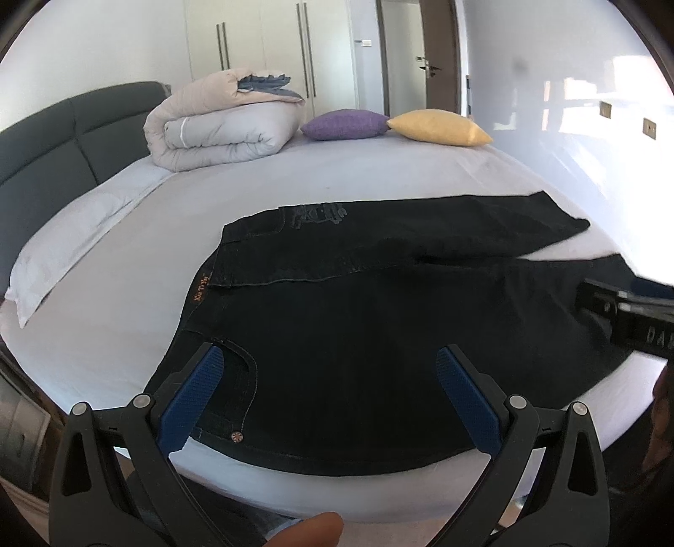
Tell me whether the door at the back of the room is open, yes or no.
Yes, it is open.

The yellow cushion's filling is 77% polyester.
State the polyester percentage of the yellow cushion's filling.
The yellow cushion's filling is 77% polyester.

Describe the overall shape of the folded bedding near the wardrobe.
A thick, rounded roll

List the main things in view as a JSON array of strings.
["bed", "headboard", "black trousers", "white pillow", "folded bedding", "purple cushion", "yellow cushion", "wardrobe", "door", "gripper"]

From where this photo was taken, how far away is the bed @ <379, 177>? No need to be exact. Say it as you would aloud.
Sixty-four centimetres

